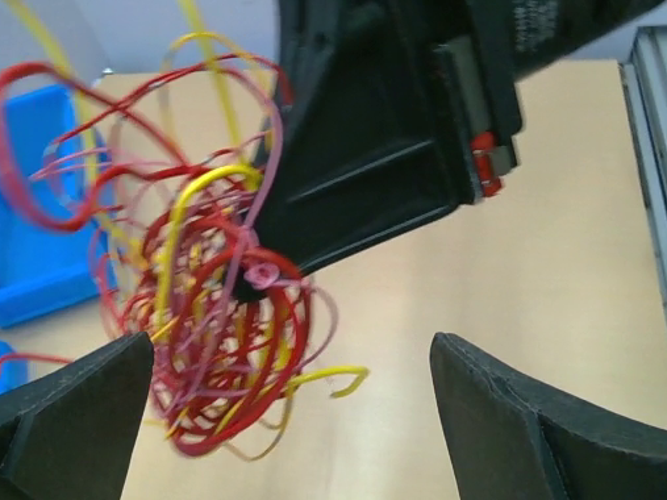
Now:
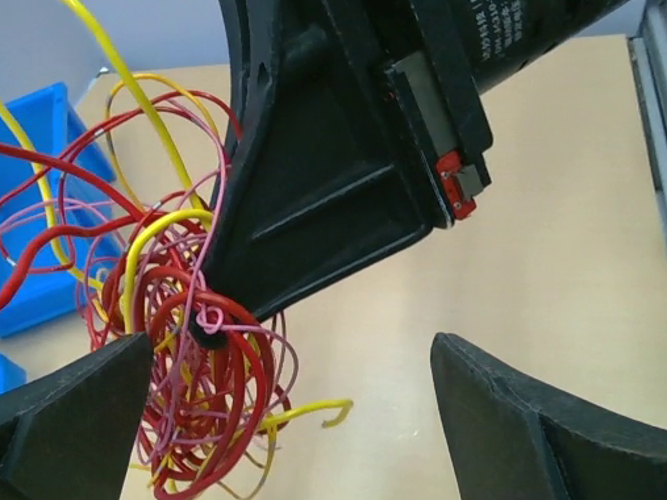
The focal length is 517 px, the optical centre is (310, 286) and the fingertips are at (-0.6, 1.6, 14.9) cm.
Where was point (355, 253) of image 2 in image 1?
[386, 222]
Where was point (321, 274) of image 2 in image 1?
[353, 240]
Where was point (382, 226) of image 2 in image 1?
[412, 200]
